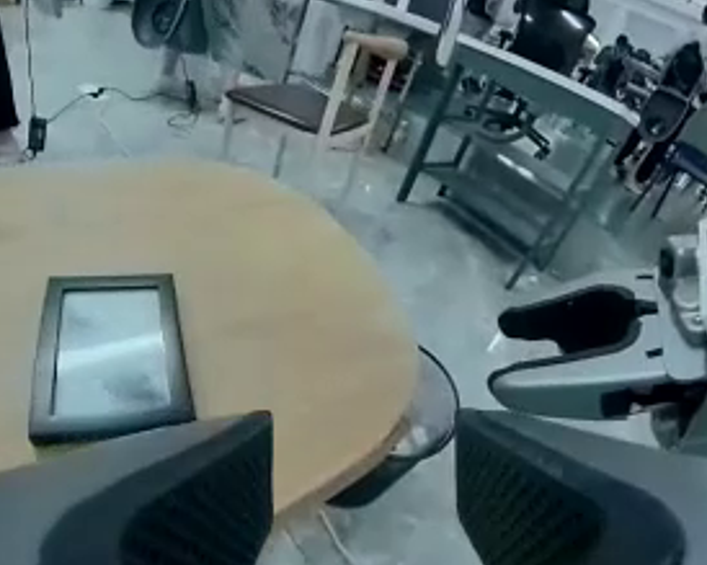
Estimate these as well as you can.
A string stretched from pixel (442,563) to pixel (308,473) would measure 57.6 cm.
Pixel (605,119) is at a depth of 105.1 cm.
Pixel (442,563) has a depth from the camera of 64.9 cm.
The distance between the lens and pixel (488,316) is 130.1 cm.
The z-distance from the camera to pixel (308,473) is 27.4 cm.
Comparing pixel (179,346) and pixel (408,3), the smaller distance from the camera belongs to pixel (179,346).
The camera sees pixel (354,3) at a depth of 163.4 cm.
